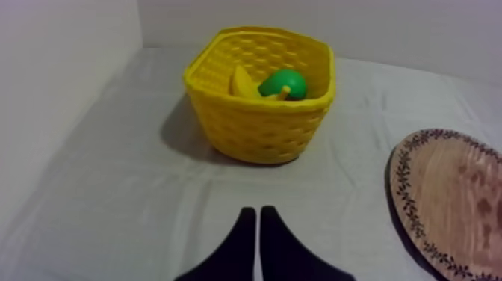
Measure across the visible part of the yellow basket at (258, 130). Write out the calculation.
Actual span: about 16.7 cm
Edges: (190, 95), (334, 95)
Apparent span = 334 - 190 = 144 px
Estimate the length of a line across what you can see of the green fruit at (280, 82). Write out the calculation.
Actual span: about 6.5 cm
Edges: (264, 81), (305, 85)
Apparent span = sqrt((305 - 264)^2 + (85 - 81)^2) = 41 px
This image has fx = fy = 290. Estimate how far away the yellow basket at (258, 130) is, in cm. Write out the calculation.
Depth = focal length * actual span / apparent span = 290 * 16.7 / 144 = 33.6 cm
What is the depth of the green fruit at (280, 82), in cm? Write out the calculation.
Depth = focal length * actual span / apparent span = 290 * 6.5 / 41 = 46.0 cm
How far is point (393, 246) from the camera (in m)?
0.29
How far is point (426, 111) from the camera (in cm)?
47.8
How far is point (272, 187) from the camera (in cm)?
36.6
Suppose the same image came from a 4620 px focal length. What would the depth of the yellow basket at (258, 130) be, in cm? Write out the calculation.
Depth = focal length * actual span / apparent span = 4620 * 16.7 / 144 = 535.8 cm
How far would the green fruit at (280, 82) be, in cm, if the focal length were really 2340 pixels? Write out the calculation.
Depth = focal length * actual span / apparent span = 2340 * 6.5 / 41 = 371.0 cm
